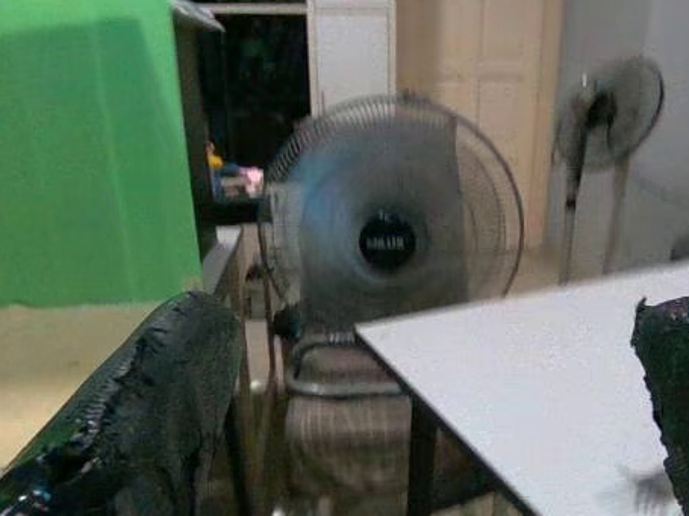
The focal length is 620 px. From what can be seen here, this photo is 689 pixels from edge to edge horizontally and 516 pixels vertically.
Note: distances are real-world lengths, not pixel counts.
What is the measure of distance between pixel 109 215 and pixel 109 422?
2.362 ft

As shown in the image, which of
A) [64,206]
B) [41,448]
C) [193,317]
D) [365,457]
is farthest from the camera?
[365,457]

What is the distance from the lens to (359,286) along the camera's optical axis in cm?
100.4

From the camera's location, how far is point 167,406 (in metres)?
0.077

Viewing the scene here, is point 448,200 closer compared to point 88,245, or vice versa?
point 88,245

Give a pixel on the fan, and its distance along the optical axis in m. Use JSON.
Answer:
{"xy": [385, 235], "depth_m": 0.968}

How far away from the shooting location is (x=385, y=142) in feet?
3.195

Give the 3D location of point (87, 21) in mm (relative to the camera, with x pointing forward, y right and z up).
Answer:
(686, -274, 253)

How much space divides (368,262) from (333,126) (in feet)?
0.735

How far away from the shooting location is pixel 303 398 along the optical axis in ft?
3.320

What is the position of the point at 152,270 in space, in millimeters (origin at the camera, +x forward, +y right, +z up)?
(759, -229, -15)

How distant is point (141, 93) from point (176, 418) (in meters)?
0.685

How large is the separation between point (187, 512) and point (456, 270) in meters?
0.935

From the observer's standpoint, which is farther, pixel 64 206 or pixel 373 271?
pixel 373 271

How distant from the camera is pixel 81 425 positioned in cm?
6.7

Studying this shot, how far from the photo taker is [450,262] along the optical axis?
98.4cm

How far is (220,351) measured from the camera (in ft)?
0.308

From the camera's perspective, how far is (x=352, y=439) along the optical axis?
0.947 m
